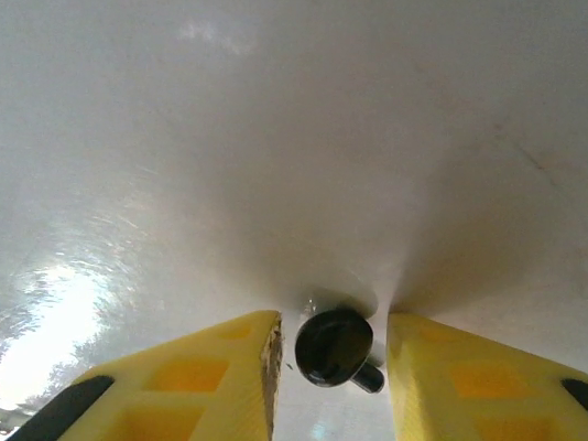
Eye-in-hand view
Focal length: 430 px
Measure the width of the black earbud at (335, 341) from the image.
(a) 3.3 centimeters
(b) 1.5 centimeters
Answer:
b
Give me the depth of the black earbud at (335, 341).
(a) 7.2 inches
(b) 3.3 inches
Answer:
b
